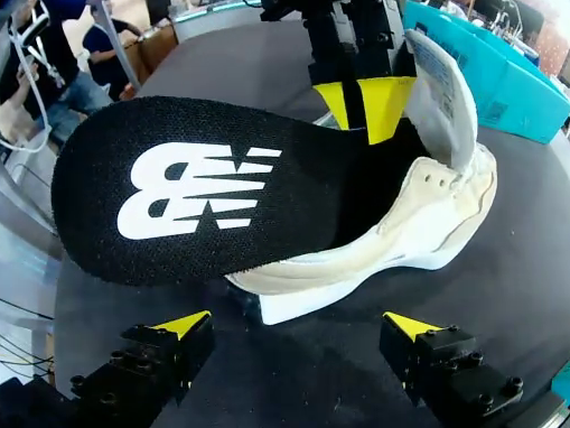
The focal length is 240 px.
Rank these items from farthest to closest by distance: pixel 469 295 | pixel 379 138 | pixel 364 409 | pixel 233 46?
pixel 233 46, pixel 469 295, pixel 364 409, pixel 379 138

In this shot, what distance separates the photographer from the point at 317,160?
97 millimetres

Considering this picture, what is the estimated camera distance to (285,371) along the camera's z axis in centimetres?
15.3

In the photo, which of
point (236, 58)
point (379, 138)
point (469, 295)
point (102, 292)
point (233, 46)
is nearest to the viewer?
point (379, 138)

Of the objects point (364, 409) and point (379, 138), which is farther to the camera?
point (364, 409)

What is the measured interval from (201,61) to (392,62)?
0.530 m

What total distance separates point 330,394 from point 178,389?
0.132 meters

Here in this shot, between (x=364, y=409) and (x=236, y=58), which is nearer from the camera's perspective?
(x=364, y=409)

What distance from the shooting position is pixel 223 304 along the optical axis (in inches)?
7.25

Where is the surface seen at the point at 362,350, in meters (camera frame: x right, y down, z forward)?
(0.060, 0.107, 0.156)

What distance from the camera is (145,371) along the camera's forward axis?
50 mm

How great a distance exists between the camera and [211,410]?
5.40 inches

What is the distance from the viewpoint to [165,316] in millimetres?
181

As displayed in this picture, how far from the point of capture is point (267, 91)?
33.5 cm

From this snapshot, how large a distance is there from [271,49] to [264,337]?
53.6cm

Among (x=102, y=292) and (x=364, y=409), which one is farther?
(x=102, y=292)

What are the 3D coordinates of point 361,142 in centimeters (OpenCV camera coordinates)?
(3.8, -3.6, 11.1)

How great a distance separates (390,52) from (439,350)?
0.119 meters

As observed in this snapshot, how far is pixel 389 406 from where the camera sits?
127mm

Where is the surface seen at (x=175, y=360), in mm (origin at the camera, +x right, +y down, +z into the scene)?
(-40, 51, 65)

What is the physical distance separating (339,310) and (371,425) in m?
0.106

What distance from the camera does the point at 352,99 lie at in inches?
4.45

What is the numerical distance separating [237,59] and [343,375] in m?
0.550
